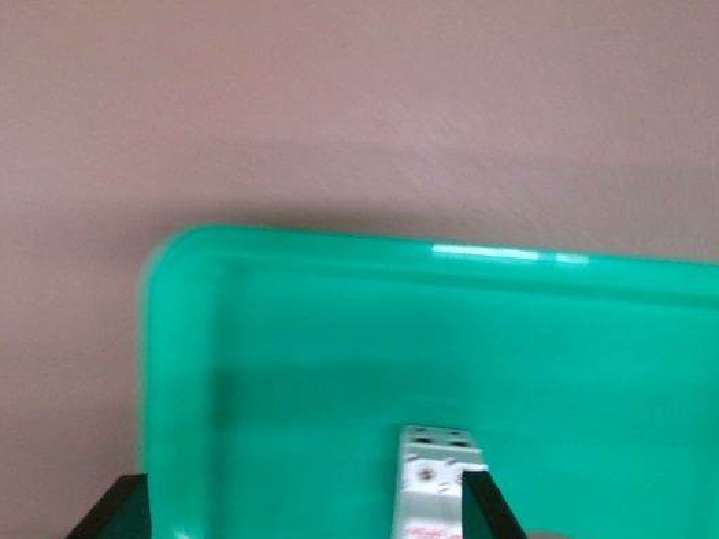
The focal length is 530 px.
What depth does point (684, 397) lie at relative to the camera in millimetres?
273

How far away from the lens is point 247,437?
286 millimetres

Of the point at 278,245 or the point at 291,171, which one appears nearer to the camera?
the point at 278,245

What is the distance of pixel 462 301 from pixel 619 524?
151mm

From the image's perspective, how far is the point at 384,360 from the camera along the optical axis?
0.278 m

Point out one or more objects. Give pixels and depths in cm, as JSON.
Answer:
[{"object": "green tray", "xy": [311, 313], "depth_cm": 27.6}, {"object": "circuit breaker", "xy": [436, 519], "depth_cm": 22.5}]

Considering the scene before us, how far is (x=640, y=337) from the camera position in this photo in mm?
270

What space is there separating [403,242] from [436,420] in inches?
4.02

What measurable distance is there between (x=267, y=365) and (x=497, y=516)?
180 mm

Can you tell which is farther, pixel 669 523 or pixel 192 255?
pixel 669 523

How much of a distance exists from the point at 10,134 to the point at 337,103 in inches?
6.83

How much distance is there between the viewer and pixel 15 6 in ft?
0.866

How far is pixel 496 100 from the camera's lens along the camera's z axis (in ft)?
0.854

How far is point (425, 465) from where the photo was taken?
0.242m

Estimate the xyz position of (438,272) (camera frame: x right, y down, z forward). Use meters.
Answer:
(0.037, 0.002, 0.248)

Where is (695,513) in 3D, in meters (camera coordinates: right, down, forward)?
(0.178, 0.130, 0.281)

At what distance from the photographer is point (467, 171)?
0.869ft
